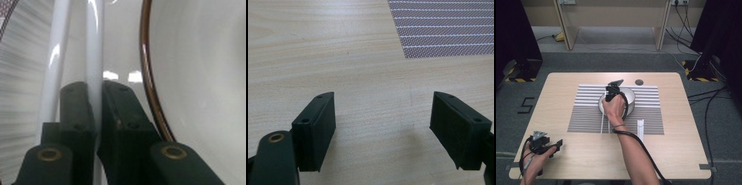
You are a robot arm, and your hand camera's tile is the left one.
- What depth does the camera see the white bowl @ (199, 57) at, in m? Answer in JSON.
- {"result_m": 0.124}
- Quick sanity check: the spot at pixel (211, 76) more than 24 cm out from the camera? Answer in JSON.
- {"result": false}
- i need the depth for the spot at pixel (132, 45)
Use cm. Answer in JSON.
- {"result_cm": 14.5}
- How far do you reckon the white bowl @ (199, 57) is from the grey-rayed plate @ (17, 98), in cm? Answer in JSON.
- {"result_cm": 8.0}
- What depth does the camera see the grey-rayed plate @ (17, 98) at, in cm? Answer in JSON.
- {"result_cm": 13.1}
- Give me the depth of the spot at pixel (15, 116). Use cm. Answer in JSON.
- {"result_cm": 12.9}
